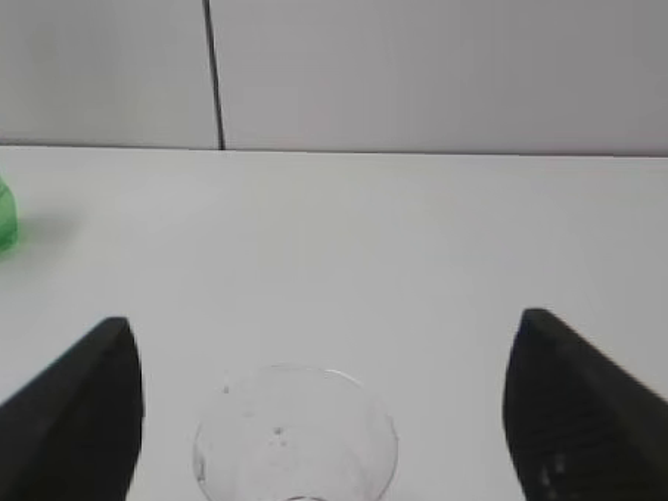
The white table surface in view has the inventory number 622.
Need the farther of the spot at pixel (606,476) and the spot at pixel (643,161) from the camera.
The spot at pixel (643,161).

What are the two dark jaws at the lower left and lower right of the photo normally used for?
They are used for gripping and picking up objects.

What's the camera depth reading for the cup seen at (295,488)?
34.5 cm.

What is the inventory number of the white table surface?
The inventory number of the white table surface is 622.

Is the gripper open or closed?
It is open.

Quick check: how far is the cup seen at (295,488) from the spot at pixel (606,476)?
27.4 cm.

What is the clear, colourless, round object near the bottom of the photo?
It looks like a clear cup.

